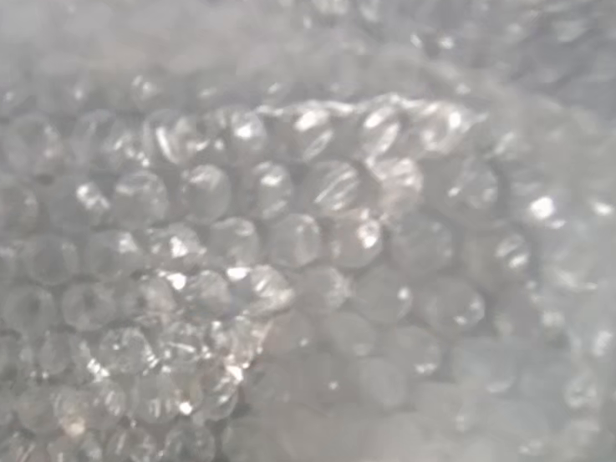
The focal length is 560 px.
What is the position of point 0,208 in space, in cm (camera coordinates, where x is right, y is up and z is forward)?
(-5.6, 0.5, 9.5)

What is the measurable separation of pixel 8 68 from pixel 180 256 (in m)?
0.046

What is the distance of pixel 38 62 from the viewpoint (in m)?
0.101

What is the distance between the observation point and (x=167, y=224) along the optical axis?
0.104m

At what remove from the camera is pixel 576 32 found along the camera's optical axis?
0.141 meters

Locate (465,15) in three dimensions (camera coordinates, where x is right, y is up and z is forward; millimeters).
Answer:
(28, 39, 132)

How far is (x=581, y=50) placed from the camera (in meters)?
0.141

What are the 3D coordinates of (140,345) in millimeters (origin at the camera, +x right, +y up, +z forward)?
(-31, -20, 101)

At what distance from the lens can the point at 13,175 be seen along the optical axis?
0.096 m

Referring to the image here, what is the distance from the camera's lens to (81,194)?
0.327 ft

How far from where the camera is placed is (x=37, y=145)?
0.323 ft

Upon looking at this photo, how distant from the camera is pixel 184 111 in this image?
0.107m

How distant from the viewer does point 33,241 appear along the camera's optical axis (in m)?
0.096
